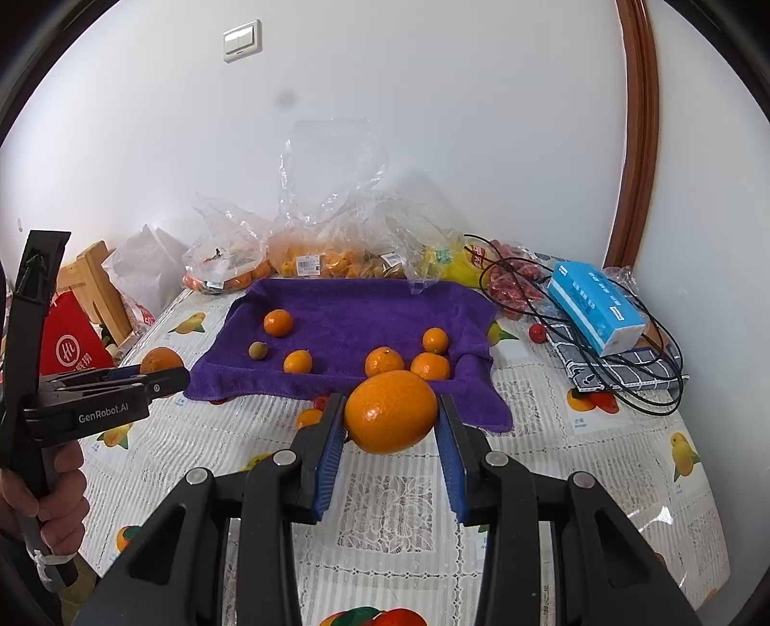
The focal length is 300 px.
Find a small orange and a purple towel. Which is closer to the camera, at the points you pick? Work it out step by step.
Small orange: at (429, 366), depth: about 30.4 cm
Purple towel: at (343, 320), depth: about 43.2 cm
Comparison: 30.4 < 43.2
Closer: small orange
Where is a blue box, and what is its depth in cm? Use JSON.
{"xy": [610, 322], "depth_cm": 30.7}
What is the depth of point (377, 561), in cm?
18.3
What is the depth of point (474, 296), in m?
0.425
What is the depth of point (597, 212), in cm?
49.6
